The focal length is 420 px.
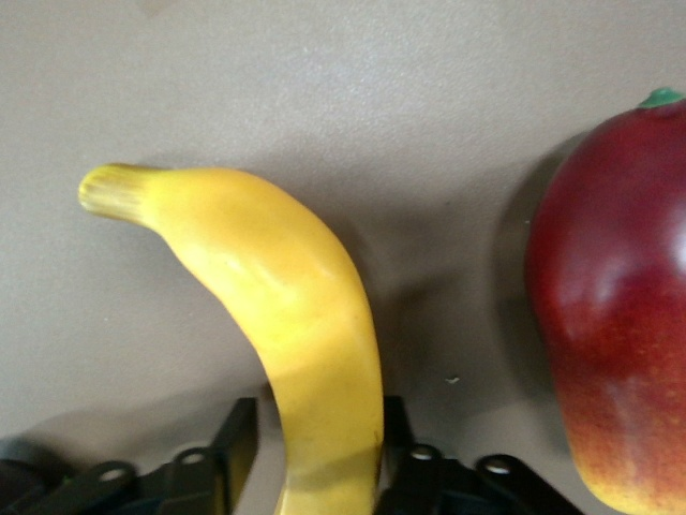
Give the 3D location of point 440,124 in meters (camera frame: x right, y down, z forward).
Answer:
(0.030, -0.044, 0.132)

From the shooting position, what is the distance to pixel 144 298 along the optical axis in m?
0.148

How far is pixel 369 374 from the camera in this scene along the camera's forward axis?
0.122 m

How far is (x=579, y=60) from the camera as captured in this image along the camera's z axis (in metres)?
0.127

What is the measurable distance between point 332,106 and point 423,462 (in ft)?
0.355

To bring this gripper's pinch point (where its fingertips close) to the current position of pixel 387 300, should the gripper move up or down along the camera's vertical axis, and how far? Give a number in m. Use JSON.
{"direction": "up", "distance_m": 0.049}

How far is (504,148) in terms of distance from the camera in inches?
5.25

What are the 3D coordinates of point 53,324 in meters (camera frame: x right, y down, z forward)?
(-0.107, 0.023, 0.151)

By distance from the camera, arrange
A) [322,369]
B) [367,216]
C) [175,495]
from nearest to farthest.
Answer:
1. [175,495]
2. [322,369]
3. [367,216]

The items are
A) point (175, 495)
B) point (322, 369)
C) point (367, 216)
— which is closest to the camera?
point (175, 495)

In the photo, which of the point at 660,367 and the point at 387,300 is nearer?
the point at 660,367

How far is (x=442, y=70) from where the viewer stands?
0.420 feet

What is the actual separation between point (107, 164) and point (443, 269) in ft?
0.375

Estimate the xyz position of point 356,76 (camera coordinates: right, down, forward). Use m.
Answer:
(0.003, -0.058, 0.129)

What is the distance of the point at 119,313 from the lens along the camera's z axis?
150 millimetres

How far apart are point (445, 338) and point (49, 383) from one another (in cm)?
15.0

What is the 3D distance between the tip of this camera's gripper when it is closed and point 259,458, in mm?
29

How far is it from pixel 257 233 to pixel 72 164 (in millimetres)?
74

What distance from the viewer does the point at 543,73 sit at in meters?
0.128

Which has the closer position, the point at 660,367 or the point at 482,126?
the point at 660,367

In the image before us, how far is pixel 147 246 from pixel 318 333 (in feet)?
0.233

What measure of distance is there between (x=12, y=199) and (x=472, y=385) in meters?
0.174

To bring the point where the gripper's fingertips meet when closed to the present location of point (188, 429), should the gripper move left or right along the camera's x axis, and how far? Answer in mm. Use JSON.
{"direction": "left", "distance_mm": 52}

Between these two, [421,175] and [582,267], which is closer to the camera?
[582,267]

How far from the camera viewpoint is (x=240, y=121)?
5.22 inches

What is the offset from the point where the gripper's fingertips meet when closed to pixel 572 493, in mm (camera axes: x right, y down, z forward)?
(102, 31, 2)

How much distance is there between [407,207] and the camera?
13.9cm
